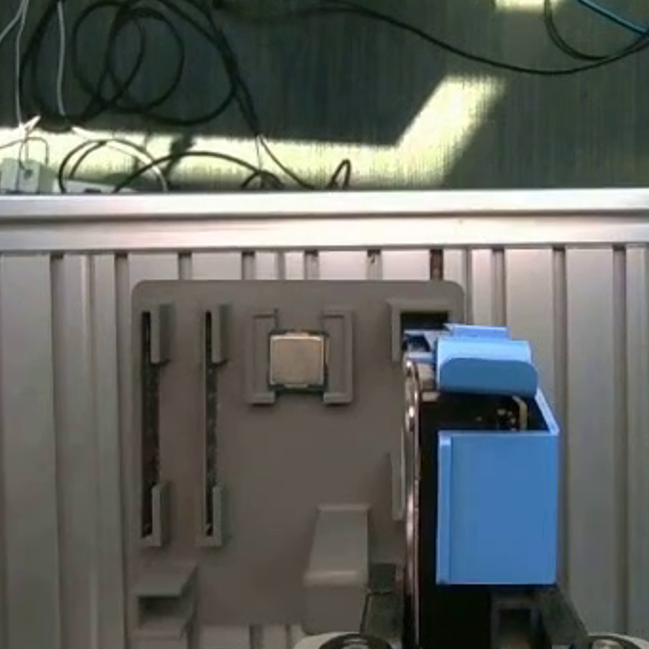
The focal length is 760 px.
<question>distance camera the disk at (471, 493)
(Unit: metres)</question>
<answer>About 0.116 m</answer>
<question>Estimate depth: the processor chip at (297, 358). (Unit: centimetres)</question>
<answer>About 45.9 cm</answer>
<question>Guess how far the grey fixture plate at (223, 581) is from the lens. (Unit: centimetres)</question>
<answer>About 47.0 cm</answer>
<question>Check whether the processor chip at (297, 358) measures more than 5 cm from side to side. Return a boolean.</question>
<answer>False</answer>
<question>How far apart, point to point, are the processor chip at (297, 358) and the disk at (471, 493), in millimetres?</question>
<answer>About 353 mm</answer>
